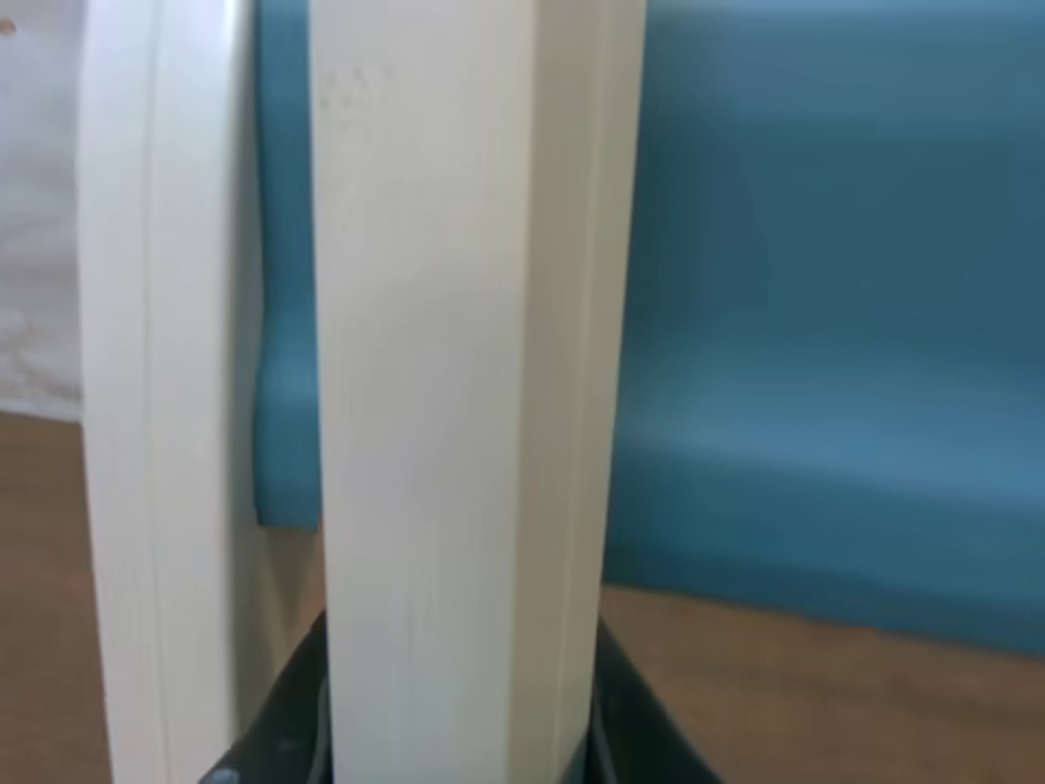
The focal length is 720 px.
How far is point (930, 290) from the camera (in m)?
0.073
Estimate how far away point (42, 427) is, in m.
0.497
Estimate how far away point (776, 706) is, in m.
0.309
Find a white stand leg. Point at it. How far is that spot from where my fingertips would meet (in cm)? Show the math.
Where the fingertips would meet: pixel (454, 617), depth ~ 9.9 cm
White stand leg: pixel (473, 90), depth ~ 5.3 cm
Forward = object depth - fingertip depth = 5.3 - 9.9 = -4.6 cm
Right of the fingertips ~ 0.1 cm
Down from the fingertips ~ -5.3 cm
Distance = sqrt(forward**2 + right**2 + down**2) = sqrt((-4.6)**2 + 0.1**2 + (-5.3)**2) = 7.0 cm
